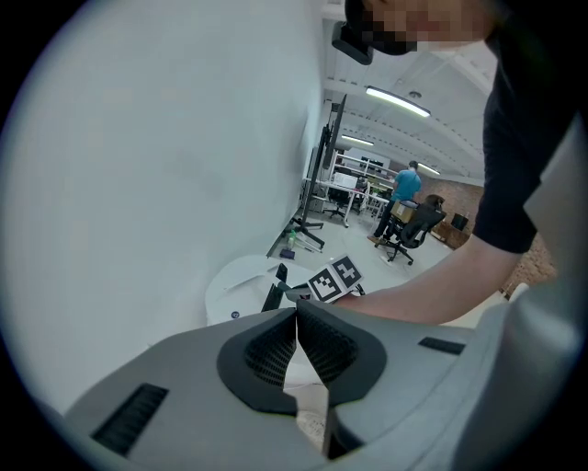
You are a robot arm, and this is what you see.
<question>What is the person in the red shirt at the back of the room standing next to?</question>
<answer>The shirt is blue; they're by an office chair.</answer>
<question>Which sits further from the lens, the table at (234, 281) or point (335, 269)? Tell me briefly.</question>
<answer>Farther: the table at (234, 281)</answer>
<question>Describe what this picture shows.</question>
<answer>A gripper's view of an office-like room with a white wall on the left, a person reaching in from the right close to the camera, and another person standing near desks and an office chair in the background.</answer>
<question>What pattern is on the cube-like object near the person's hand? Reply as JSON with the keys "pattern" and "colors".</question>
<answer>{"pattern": "square blocky marker code", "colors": ["black", "white"]}</answer>
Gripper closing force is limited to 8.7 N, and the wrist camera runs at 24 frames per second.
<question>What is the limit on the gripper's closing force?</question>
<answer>The gripper's closing force is limited to 8.7 N.</answer>
